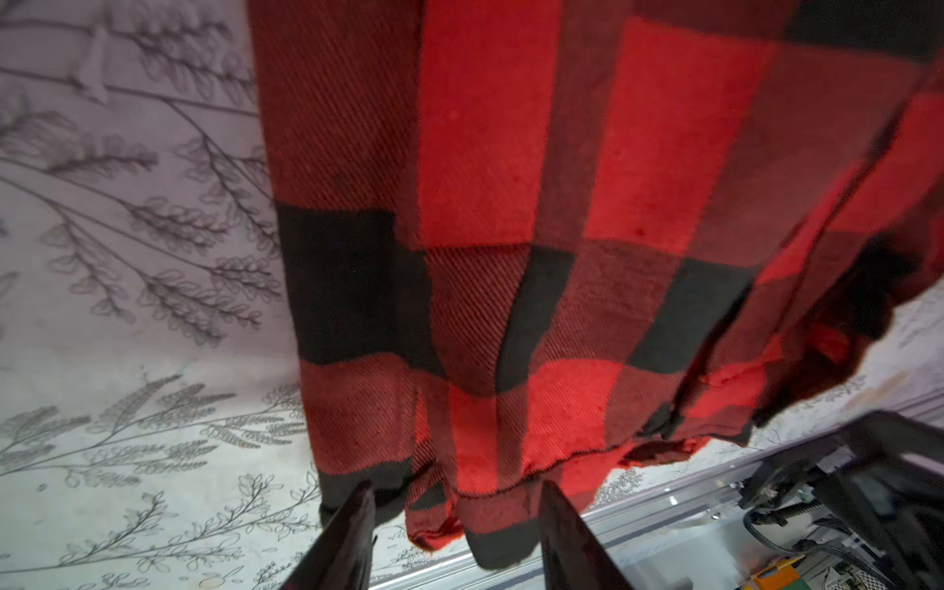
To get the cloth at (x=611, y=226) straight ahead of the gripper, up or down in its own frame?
up
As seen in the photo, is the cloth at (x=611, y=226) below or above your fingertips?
above
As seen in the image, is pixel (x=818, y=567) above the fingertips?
no
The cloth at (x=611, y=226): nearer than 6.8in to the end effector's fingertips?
yes
